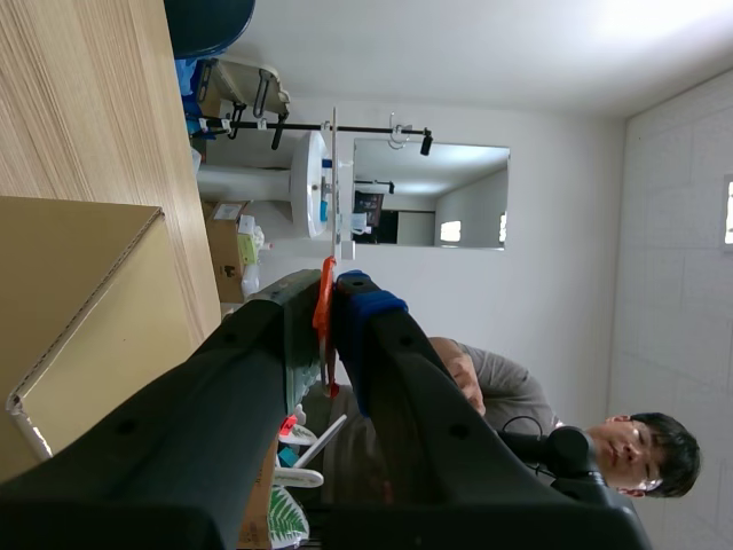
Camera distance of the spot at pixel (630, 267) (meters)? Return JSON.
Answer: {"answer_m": 2.390}
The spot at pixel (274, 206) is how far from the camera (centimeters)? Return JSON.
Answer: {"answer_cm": 231.7}
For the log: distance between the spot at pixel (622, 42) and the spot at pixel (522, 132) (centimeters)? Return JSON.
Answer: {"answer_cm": 78.8}
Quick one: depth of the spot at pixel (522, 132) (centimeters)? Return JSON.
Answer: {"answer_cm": 244.5}
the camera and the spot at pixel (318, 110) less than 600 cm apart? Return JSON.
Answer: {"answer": true}
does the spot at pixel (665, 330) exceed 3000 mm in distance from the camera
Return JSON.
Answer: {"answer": false}
